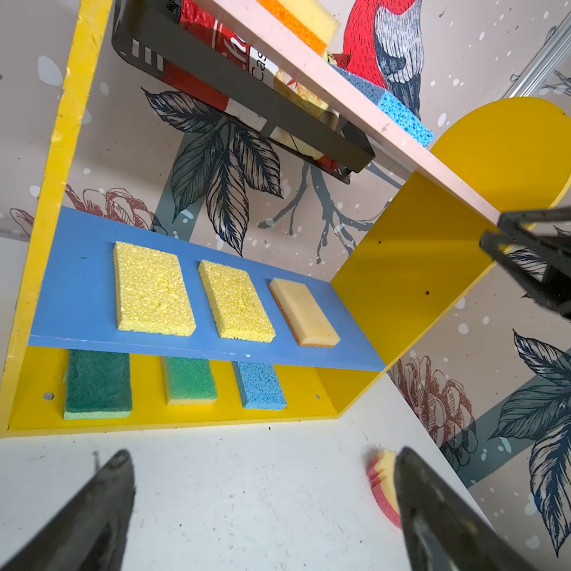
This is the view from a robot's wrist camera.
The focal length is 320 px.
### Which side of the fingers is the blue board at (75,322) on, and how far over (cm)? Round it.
left by 17cm

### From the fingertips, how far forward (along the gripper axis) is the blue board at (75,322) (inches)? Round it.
7in

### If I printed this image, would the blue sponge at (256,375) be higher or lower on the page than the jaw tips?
higher

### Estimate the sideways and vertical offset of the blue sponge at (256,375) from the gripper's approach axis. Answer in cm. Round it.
left by 1cm and down by 28cm

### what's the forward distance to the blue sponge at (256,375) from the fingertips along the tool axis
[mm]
343mm

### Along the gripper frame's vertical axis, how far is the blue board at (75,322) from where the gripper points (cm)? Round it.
down by 7cm

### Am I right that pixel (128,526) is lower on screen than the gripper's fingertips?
yes

